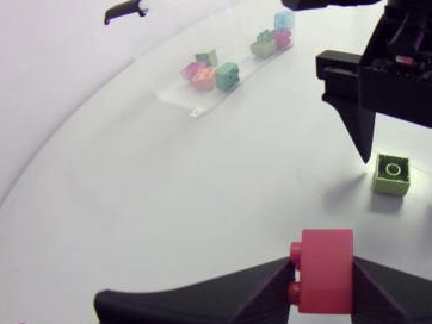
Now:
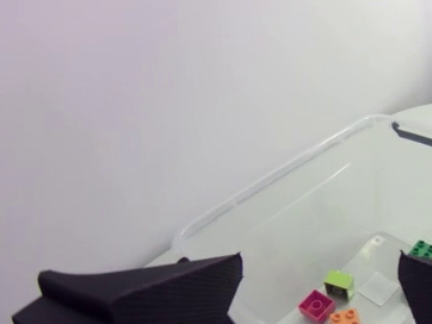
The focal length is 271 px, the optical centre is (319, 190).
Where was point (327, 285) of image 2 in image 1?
[196, 55]
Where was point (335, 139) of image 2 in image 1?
out of view
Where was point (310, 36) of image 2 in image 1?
out of view
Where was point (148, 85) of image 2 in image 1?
out of view
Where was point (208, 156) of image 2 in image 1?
[119, 21]
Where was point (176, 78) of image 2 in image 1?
out of view
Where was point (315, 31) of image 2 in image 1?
out of view
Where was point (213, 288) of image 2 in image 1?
on the gripper
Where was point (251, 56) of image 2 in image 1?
out of view
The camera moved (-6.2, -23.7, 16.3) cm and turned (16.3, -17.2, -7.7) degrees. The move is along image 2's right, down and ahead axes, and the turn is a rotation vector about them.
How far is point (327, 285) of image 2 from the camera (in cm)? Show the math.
In image 1: (196, 55)
Lens distortion: too large to triangulate
Depth ~ 31.5 cm
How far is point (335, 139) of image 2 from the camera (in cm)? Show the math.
In image 1: out of view, so can't triangulate
Depth ~ 29.8 cm
